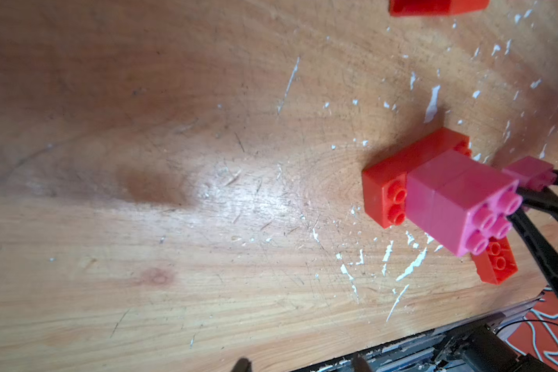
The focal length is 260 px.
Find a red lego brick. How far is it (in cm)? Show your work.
Pixel: (495, 264)
Edges: (476, 269), (512, 254)
Size in the image = √((512 - 476)² + (269 - 254)²) = 39 px
Physical size ≈ 3.9 cm
Depth = focal length · physical size / size in the image = 260 · 3.9 / 39 = 26.0 cm
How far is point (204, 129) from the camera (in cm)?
10.3
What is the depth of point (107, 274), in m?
0.116
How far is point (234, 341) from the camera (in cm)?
17.9
